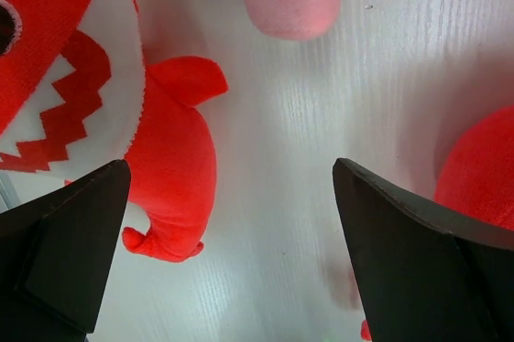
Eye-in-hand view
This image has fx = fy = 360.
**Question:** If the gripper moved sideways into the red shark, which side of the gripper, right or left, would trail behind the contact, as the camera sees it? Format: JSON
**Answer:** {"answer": "right"}

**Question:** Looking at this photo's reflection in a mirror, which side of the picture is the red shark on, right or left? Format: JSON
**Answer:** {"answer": "right"}

